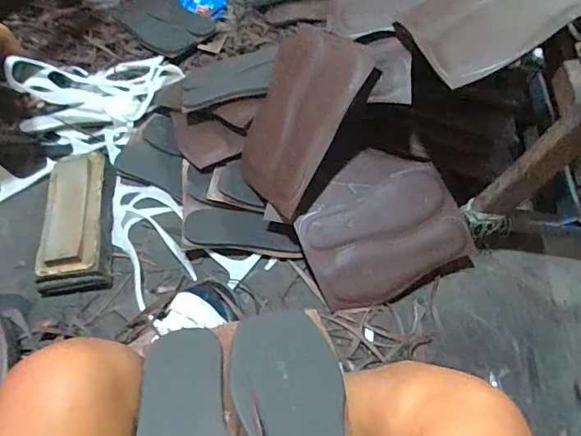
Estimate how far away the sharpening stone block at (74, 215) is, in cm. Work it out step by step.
Opposite edges: (76, 155), (72, 292)
Physical size ~ 22.0 cm
Size in pixels = sqrt((76 - 72)**2 + (292 - 155)**2) = 137 px
Focal length ~ 460 px
Depth = focal length * physical size / size in pixels = 460 * 22.0 / 137 = 73.9 cm
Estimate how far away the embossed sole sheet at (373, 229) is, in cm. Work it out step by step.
Opposite edges: (308, 264), (446, 187)
Physical size ~ 24.0 cm
Size in pixels = sqrt((446 - 308)**2 + (264 - 187)**2) = 158 px
Depth = focal length * physical size / size in pixels = 460 * 24.0 / 158 = 69.9 cm
